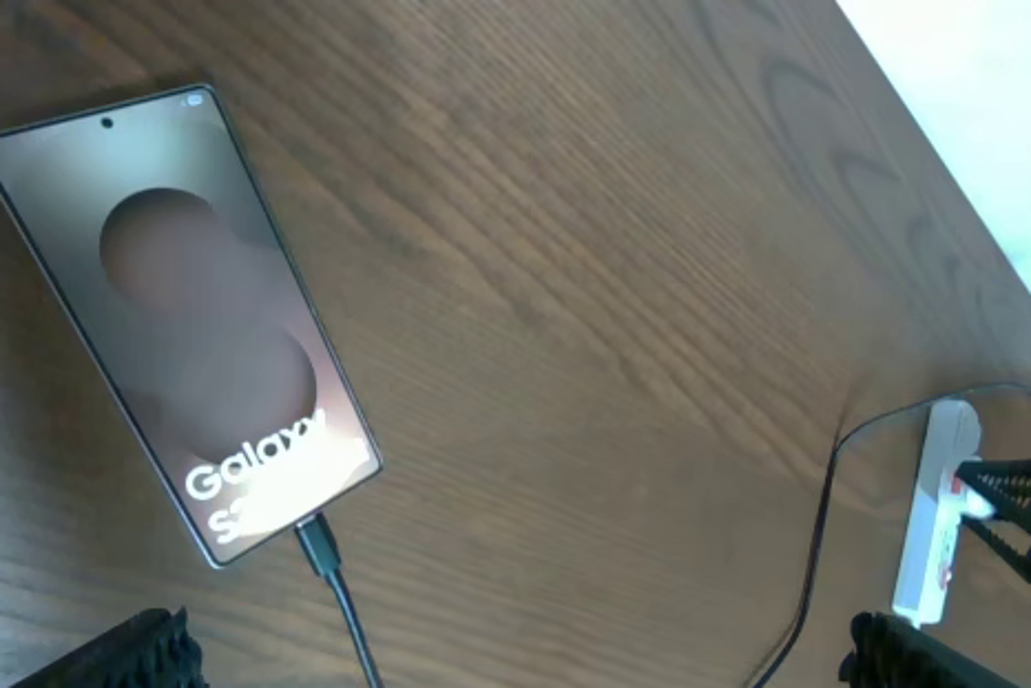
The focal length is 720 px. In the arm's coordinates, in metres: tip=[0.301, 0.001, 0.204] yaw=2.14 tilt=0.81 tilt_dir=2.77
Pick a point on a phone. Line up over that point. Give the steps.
Phone: pixel (120, 178)
Spot straight below the gripper: (151, 482)
Offset right in the image: about -0.012 m
Offset up in the image: about 0.104 m
Image right, in the arm's axes = (cos(yaw), sin(yaw)) = (cos(2.14), sin(2.14)) = (-0.539, 0.842)
Image up, in the arm's axes = (-sin(yaw), cos(yaw)) = (-0.842, -0.539)
Move = offset right * image right + offset up * image up = -0.012 * (-0.539, 0.842) + 0.104 * (-0.842, -0.539) = (-0.081, -0.066) m
Target = tip + move = (0.301, 0.001) + (-0.081, -0.066) = (0.220, -0.065) m
Distance to move = sqrt((-0.081)^2 + (-0.066)^2) = 0.104 m
Already lined up (within 0.02 m)? 0.104 >= 0.02, so no
